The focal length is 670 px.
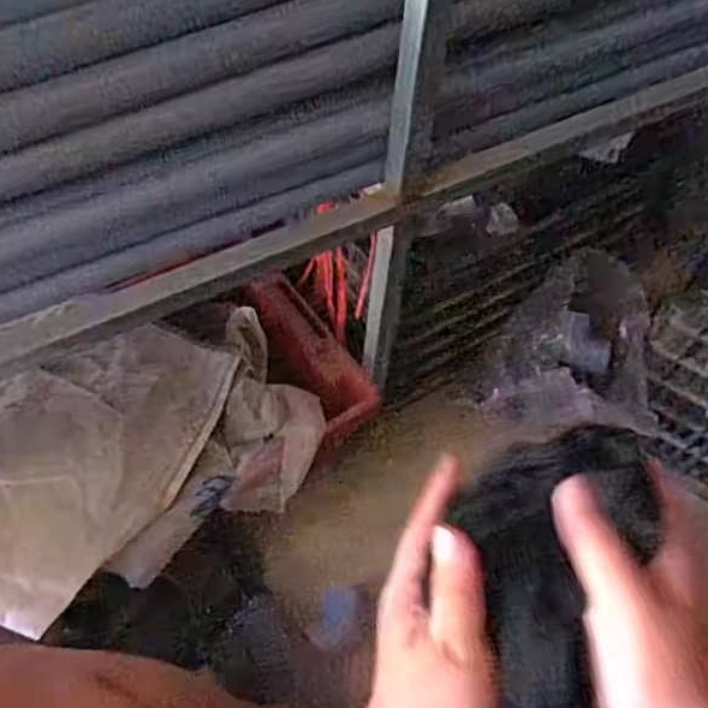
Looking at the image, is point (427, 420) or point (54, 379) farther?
point (427, 420)

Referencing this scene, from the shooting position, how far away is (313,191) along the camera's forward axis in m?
0.730

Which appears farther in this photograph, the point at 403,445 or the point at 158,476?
the point at 403,445

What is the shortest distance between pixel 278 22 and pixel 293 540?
0.583 m

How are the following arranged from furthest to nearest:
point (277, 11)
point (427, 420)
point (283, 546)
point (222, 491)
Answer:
1. point (427, 420)
2. point (283, 546)
3. point (222, 491)
4. point (277, 11)

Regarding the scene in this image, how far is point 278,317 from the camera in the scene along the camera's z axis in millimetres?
901

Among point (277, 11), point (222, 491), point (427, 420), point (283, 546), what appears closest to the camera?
point (277, 11)

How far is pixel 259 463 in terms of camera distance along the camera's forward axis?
75.6 centimetres

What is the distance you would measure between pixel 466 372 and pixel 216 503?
0.368 metres

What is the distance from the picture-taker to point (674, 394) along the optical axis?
84.1 cm

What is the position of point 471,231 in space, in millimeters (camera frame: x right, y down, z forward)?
(136, -145, 841)

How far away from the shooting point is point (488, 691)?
316mm

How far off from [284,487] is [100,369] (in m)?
0.264

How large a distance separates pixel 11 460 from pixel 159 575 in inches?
7.58

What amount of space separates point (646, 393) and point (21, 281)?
78.8 cm

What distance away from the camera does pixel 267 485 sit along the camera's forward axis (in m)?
0.756

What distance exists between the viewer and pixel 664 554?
33.8 centimetres

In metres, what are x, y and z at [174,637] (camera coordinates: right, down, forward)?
(-0.186, 0.292, 0.657)

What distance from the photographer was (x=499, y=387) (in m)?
0.890

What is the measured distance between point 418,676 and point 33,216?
729mm

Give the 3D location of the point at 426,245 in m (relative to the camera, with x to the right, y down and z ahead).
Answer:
(0.083, -0.131, 0.854)

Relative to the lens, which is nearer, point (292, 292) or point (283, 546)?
point (283, 546)

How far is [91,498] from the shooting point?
66.2cm
